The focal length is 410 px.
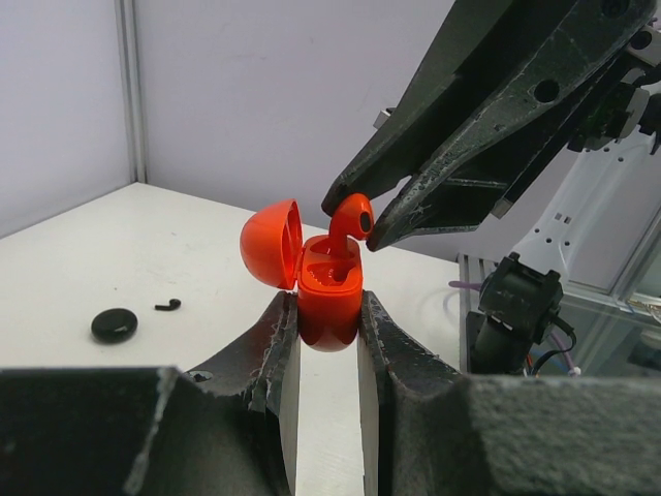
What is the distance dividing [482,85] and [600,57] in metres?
0.037

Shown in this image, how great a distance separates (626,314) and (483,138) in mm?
754

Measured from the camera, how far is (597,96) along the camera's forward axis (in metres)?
0.160

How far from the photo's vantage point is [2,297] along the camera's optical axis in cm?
50.4

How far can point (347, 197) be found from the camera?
135 millimetres

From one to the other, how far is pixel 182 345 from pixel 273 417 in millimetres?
451

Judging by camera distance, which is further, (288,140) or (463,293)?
(288,140)

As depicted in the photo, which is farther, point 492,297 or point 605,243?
point 605,243

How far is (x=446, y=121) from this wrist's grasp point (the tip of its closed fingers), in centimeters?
8.1

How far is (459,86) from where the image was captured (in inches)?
5.70

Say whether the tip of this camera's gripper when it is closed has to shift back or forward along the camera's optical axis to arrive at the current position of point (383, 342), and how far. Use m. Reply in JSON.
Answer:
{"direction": "back", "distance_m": 0.055}

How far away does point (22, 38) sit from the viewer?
23.66 inches

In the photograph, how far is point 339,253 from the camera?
135 millimetres

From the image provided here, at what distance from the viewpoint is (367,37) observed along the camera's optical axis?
684 millimetres

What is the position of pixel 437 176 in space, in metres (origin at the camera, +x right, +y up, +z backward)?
(0.035, 0.025, -0.133)

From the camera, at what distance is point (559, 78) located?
5.37 inches

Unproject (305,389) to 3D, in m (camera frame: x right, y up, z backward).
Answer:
(-0.029, -0.152, -0.450)

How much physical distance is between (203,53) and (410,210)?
78.2 centimetres

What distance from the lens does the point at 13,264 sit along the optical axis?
0.566 m

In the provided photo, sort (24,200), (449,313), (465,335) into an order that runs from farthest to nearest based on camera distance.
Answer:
(24,200)
(449,313)
(465,335)

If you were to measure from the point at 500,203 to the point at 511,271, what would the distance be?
0.309 m

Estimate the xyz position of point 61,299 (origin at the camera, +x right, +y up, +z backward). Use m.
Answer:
(-0.348, -0.061, -0.518)

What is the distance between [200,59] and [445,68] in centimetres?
76.1

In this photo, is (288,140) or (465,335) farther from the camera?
(288,140)

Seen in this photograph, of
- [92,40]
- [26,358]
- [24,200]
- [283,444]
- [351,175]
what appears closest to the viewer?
[283,444]

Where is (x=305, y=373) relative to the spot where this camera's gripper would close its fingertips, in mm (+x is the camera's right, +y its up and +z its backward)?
(-30, -123, -320)

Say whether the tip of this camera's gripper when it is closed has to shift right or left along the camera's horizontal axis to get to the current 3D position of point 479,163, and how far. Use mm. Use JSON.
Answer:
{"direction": "right", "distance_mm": 58}
